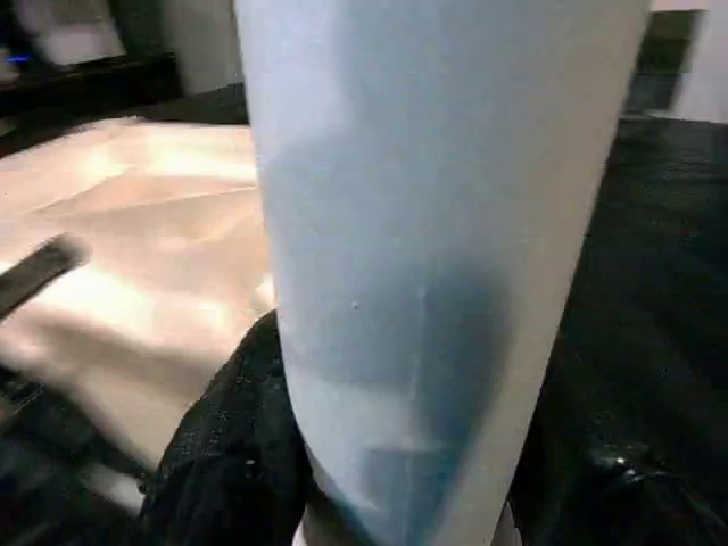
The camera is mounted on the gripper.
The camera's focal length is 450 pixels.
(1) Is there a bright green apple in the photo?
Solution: No, there isn't.
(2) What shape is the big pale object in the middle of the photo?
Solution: It looks like a smooth, rounded cylinder that gets narrower toward the bottom of the photo.
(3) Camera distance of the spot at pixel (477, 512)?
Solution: 0.073 meters
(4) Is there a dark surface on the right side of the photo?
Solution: Yes, the right side is mostly a dark, nearly black surface.
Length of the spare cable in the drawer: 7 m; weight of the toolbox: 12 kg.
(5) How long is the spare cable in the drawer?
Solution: 7 m
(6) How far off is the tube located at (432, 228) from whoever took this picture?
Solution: 0.047 meters
